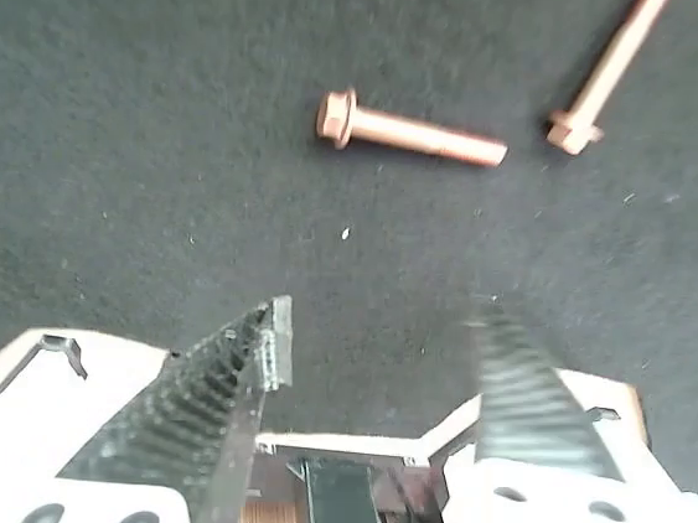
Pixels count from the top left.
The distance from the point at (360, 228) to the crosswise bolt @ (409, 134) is 4.3 centimeters.
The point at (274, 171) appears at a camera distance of 21.3 centimeters.
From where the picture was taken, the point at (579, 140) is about 21.0 centimeters away.
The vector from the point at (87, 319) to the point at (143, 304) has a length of 2.6 centimeters.
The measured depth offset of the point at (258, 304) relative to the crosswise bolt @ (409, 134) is 3.6 centimeters.
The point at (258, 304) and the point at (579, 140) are 14.3 centimeters apart.
